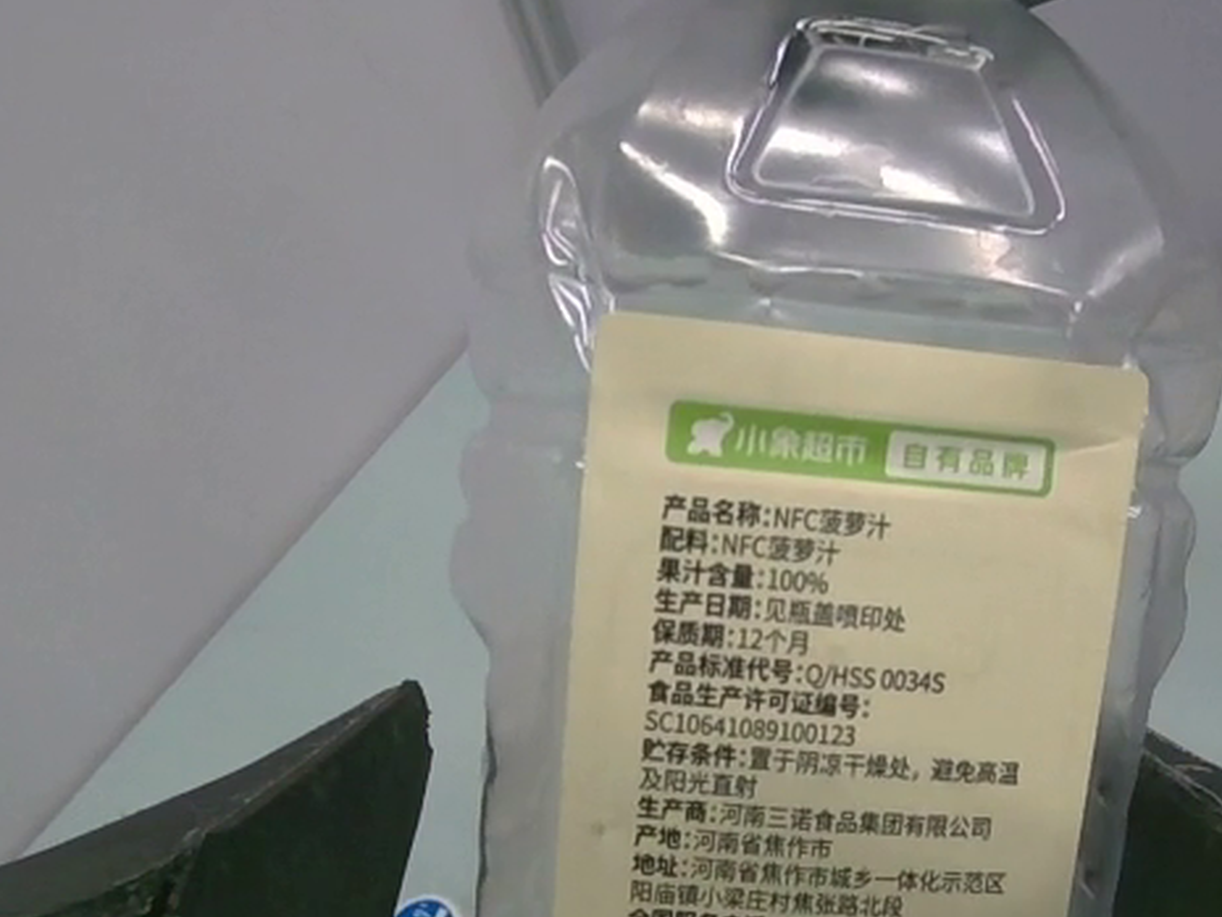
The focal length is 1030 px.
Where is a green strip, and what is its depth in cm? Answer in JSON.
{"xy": [718, 437], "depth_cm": 9.6}
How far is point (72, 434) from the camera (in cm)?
59.8
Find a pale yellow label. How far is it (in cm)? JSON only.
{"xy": [852, 542], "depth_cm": 9.8}
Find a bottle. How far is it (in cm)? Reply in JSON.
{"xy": [823, 143], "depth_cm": 10.1}
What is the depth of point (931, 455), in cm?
9.8
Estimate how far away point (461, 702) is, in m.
0.63
